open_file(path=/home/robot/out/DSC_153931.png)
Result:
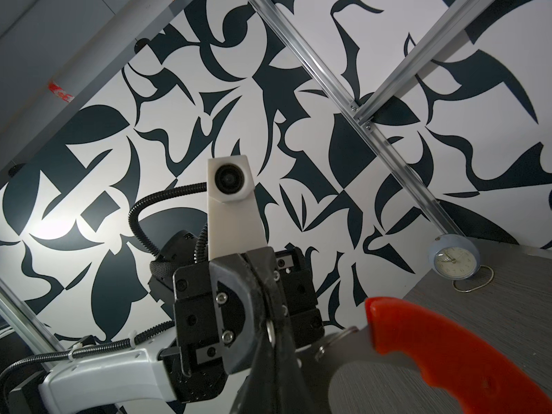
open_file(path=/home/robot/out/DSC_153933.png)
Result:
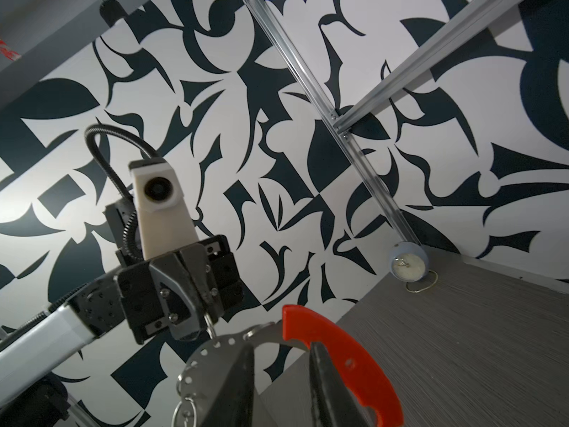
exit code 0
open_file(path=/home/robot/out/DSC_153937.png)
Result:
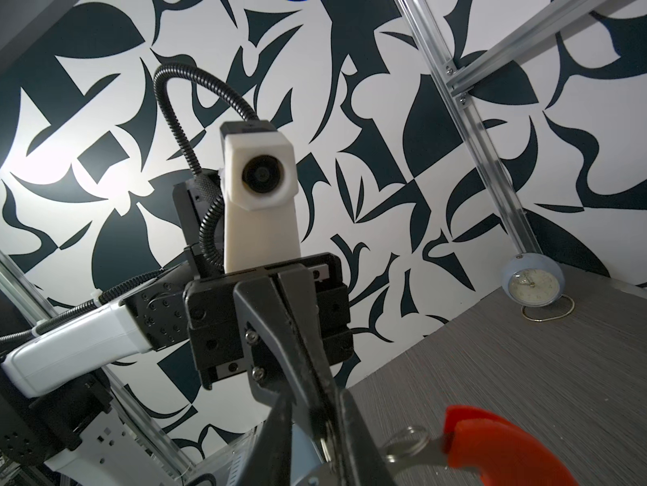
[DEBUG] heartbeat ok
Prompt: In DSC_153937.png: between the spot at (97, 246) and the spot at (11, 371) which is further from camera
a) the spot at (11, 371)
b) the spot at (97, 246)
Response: b

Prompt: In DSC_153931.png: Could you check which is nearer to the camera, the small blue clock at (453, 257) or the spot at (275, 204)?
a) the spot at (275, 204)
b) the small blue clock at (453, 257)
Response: b

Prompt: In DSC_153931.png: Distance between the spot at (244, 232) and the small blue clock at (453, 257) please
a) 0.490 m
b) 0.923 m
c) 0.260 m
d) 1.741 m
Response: a

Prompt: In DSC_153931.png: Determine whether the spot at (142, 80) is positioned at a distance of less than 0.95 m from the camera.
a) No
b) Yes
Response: b

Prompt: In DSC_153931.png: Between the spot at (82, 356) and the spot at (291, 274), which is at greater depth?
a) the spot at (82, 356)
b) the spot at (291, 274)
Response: a

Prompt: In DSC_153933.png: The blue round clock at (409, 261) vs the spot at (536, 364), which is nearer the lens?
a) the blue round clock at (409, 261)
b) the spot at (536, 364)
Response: b

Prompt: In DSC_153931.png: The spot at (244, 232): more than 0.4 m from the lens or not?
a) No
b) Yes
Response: a

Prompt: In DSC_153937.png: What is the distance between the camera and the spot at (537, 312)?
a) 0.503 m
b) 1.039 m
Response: a

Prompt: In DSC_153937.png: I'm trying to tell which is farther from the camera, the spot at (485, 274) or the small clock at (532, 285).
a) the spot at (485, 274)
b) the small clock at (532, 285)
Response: a

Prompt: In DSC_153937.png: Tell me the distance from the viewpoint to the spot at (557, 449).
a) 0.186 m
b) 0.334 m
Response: b

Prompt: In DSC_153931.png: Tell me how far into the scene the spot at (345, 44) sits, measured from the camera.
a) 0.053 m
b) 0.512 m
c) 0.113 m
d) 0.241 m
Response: b

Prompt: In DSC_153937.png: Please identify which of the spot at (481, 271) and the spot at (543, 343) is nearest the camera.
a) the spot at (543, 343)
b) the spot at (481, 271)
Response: a

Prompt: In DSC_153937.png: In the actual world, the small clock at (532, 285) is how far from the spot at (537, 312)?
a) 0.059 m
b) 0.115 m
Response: a

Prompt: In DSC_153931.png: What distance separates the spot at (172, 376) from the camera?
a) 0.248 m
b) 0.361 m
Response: a

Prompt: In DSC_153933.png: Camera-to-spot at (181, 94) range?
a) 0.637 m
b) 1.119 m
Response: a

